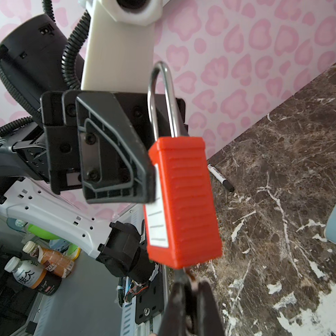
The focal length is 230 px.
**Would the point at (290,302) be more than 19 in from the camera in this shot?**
Nope.

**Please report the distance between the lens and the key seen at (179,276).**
3.7 in.

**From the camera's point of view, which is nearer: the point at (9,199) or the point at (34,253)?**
The point at (9,199).

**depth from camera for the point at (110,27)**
5.6 in.

